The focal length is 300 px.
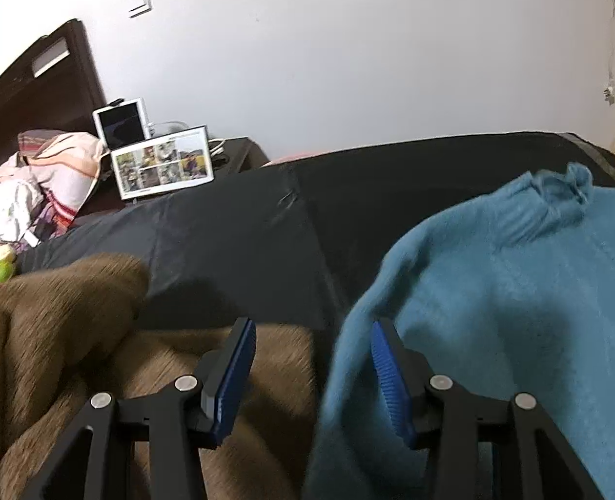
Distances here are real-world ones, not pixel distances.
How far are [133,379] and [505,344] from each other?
0.695 ft

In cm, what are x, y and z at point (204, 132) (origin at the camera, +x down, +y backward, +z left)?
(-26.4, -61.1, 23.4)

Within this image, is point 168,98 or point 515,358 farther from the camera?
point 168,98

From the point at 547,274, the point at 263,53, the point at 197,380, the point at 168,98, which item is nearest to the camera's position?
the point at 197,380

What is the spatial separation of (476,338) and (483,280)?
49mm

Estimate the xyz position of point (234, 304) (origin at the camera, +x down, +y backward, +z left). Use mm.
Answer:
(41, -216, 54)

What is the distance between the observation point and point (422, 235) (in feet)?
0.63

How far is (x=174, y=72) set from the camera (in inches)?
28.25

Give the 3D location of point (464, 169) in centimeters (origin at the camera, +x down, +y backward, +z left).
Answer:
(-9.5, -31.0, -18.6)

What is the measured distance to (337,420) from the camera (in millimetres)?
124

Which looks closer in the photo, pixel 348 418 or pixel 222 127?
pixel 348 418

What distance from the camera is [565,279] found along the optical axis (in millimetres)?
173

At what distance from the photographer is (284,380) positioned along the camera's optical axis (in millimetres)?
159

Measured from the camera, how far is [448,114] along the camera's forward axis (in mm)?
748

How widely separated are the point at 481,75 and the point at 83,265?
0.95m

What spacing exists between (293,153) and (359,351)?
834 millimetres

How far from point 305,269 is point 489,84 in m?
0.84

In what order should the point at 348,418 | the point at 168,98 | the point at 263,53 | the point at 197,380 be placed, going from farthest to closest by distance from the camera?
the point at 168,98 → the point at 263,53 → the point at 348,418 → the point at 197,380

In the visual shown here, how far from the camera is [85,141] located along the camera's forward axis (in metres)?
0.71

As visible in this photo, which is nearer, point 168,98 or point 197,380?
point 197,380

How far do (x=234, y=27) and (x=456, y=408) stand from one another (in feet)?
2.90

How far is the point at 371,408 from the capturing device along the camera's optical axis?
5.21 inches

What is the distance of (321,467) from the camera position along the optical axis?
0.11 m
